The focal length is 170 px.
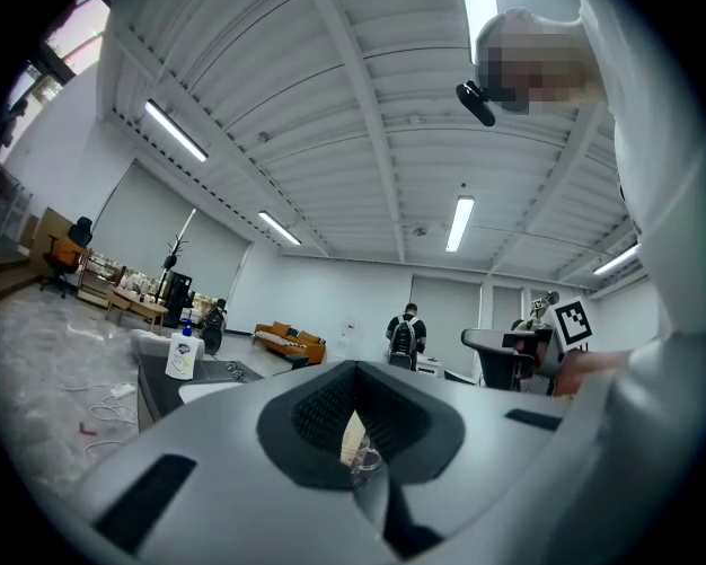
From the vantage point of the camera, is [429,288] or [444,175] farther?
[429,288]

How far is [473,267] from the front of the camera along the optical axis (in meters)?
3.189

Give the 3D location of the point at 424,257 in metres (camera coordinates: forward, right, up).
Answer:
(3.615, 1.600, 0.555)

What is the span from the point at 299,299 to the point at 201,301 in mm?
2463

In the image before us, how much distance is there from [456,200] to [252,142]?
2818 millimetres

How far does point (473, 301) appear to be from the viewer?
3.293 meters

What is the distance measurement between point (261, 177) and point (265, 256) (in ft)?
9.474

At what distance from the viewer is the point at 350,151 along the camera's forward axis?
5.494ft

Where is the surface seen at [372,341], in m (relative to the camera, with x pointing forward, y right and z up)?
(3.522, 0.421, -1.259)

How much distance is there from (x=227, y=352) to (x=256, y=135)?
3.505 metres

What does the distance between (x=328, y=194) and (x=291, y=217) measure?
38.60 inches

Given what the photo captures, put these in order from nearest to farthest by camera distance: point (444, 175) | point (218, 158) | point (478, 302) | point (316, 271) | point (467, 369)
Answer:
point (444, 175)
point (218, 158)
point (467, 369)
point (478, 302)
point (316, 271)

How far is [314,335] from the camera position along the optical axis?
3.924 m

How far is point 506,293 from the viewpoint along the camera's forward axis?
300.9 cm

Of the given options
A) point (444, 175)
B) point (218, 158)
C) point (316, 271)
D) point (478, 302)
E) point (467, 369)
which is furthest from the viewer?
point (316, 271)

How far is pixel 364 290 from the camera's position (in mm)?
3975

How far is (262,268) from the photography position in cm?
466.8

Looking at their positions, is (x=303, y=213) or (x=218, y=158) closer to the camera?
(x=218, y=158)

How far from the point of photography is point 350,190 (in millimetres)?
2294

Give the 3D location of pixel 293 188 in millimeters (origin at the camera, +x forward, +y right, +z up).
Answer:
(2486, -966, 1526)

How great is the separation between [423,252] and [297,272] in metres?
3.368

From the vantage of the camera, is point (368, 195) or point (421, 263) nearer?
point (368, 195)

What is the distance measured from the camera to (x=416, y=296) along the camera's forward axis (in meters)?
3.695
